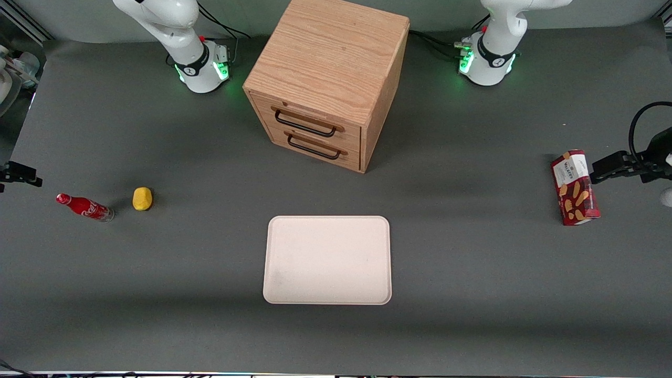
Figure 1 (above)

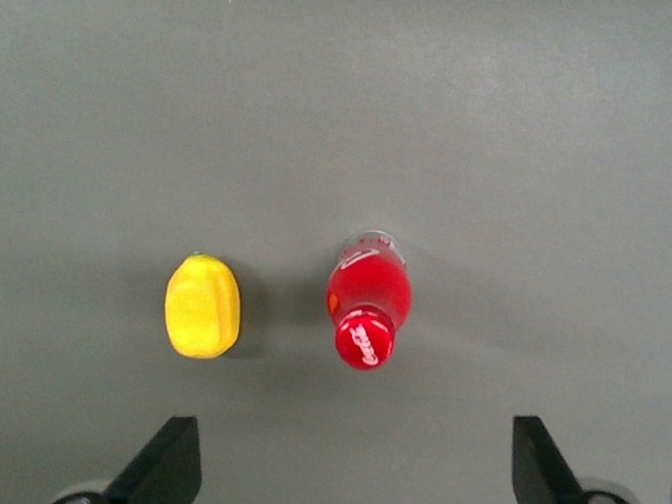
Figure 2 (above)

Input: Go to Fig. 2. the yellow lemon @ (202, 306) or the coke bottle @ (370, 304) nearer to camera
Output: the coke bottle
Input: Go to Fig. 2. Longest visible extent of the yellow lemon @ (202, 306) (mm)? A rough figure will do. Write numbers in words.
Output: seventy-five millimetres
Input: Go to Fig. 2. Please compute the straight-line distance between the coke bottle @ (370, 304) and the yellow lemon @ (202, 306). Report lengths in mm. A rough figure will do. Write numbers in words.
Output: one hundred seventy-three millimetres
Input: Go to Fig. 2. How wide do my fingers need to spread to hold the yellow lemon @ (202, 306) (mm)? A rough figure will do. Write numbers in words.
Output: fifty-three millimetres
